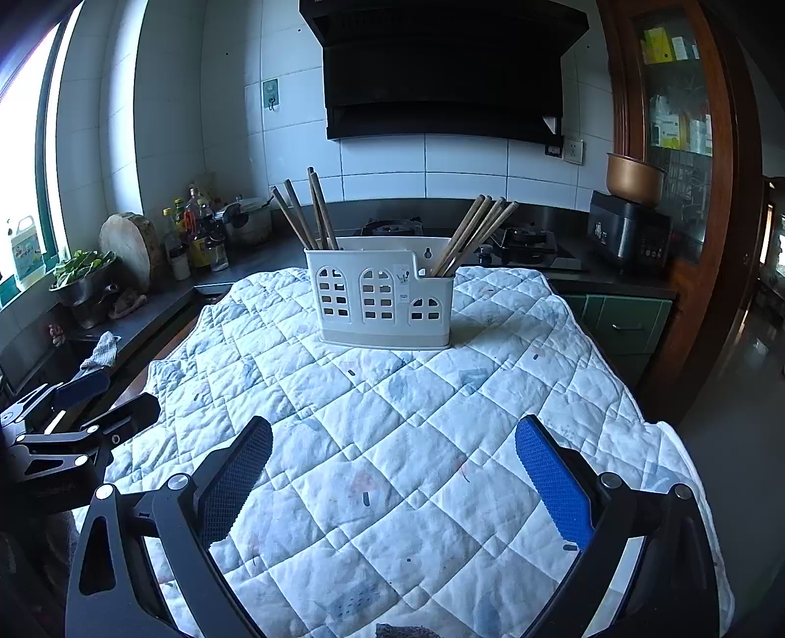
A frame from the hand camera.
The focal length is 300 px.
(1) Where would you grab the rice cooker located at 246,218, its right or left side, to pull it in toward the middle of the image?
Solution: Right.
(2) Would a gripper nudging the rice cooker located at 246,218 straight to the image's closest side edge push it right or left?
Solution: Left.
